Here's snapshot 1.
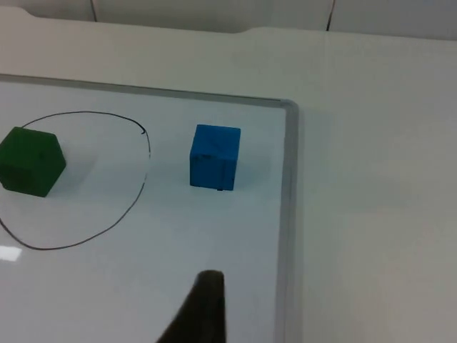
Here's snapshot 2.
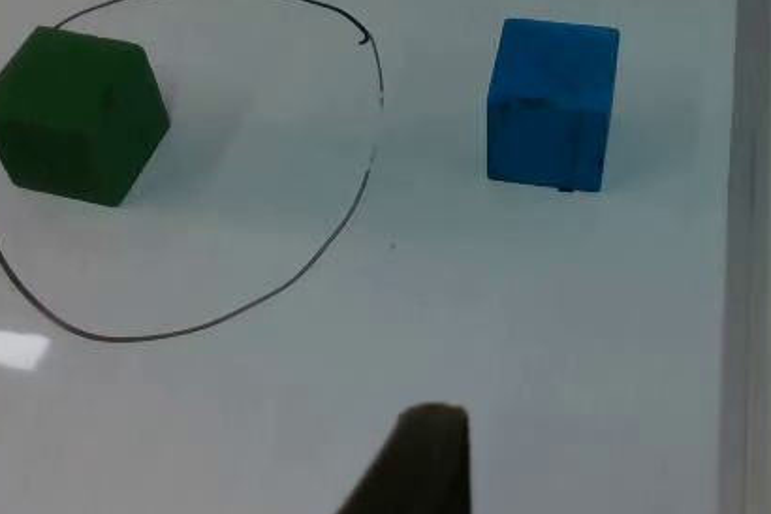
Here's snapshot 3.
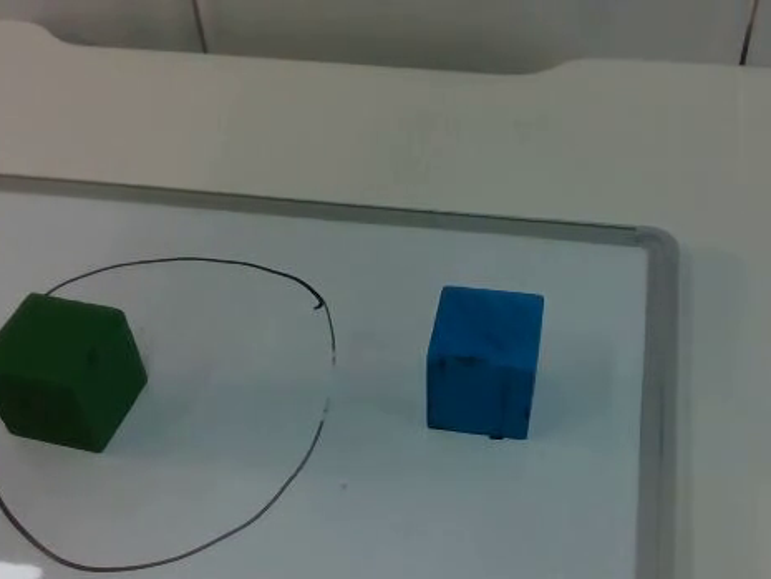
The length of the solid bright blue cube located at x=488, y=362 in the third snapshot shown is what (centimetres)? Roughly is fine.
Approx. 7 cm

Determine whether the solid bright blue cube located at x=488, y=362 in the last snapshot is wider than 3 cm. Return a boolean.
True

